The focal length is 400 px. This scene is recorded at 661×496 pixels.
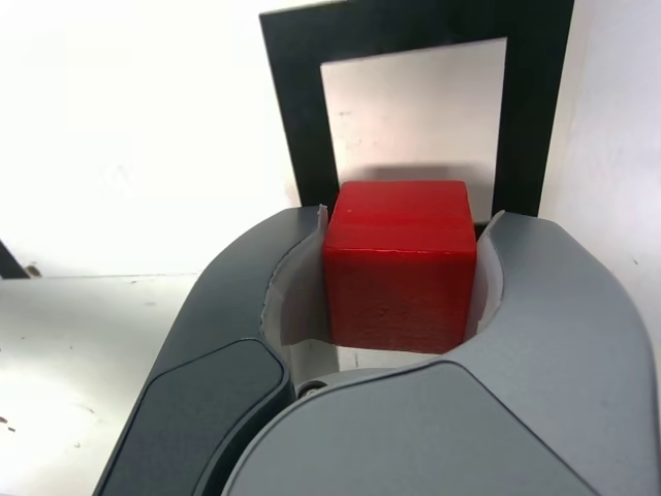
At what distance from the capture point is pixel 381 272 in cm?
10.8

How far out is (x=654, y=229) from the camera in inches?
6.34

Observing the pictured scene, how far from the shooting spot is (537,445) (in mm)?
51

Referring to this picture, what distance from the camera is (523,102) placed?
13.9 centimetres

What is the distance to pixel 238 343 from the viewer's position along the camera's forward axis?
0.07 meters

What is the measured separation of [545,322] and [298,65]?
0.12 metres

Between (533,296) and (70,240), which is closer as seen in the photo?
(533,296)

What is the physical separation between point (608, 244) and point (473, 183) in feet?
0.21

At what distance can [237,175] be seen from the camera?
0.562 ft

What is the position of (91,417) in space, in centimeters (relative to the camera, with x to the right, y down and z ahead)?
(-19.2, 13.8, 32.6)

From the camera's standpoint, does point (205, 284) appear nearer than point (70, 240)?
Yes

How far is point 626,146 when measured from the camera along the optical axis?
0.469 ft

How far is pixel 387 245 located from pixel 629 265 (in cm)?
13.2

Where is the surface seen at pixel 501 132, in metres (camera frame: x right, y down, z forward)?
(0.064, -0.042, 0.146)

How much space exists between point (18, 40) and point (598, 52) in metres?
0.20

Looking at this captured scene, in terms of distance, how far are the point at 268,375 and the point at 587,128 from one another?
0.14 m

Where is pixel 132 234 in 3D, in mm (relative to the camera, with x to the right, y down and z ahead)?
(-97, -7, 199)

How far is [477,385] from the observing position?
59mm

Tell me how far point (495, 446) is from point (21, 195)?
22.9 centimetres

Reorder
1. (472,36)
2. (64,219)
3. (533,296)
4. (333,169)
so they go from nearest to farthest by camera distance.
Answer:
1. (533,296)
2. (472,36)
3. (333,169)
4. (64,219)

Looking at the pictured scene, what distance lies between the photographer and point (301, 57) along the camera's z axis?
0.14 m

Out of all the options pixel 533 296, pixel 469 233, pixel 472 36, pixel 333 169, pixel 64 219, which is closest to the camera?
pixel 533 296

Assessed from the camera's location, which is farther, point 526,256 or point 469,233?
point 469,233
